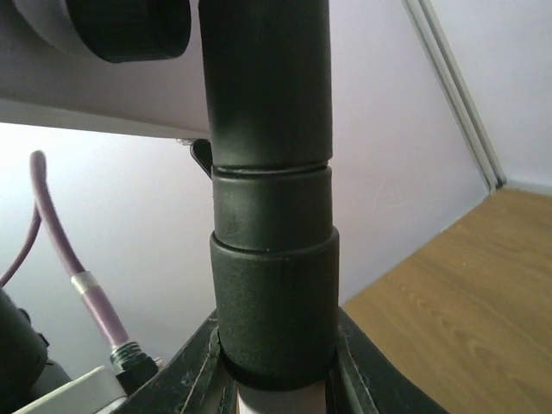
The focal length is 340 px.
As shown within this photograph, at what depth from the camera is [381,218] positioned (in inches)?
26.85

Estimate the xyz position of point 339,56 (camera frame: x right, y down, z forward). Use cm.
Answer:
(11.0, -26.9, 59.5)

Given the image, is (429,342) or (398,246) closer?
(429,342)

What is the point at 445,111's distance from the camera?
0.66 metres

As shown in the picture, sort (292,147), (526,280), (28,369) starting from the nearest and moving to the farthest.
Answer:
1. (292,147)
2. (28,369)
3. (526,280)

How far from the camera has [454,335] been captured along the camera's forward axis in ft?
1.50

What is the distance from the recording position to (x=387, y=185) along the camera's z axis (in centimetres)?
66.9

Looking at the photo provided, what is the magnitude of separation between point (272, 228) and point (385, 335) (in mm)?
529

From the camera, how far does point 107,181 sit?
55.5 centimetres

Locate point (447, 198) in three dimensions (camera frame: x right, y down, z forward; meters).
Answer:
(0.356, -0.020, 0.704)

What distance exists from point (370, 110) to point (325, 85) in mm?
611

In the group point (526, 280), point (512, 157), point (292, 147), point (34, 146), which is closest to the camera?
point (292, 147)

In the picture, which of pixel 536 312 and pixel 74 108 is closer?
pixel 74 108

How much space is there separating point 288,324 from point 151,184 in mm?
555

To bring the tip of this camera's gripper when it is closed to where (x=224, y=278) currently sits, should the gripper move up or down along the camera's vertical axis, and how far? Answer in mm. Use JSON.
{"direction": "up", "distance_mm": 19}

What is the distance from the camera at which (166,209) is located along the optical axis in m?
0.59

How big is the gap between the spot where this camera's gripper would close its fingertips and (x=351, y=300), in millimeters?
579

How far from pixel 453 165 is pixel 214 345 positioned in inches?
28.80

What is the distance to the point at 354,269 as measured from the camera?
0.69 m

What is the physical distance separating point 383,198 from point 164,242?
1.402 ft

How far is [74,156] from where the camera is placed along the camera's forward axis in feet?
1.75

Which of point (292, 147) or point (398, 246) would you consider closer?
point (292, 147)

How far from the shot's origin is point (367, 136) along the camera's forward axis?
0.64m

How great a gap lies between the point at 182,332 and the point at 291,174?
2.196 ft

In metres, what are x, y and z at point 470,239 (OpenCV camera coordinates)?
(0.340, 0.055, 0.590)

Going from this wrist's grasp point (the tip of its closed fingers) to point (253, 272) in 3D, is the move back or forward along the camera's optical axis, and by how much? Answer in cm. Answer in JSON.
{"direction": "back", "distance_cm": 3.2}

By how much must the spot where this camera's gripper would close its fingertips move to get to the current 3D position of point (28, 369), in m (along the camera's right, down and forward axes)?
(-0.128, 0.050, 0.075)
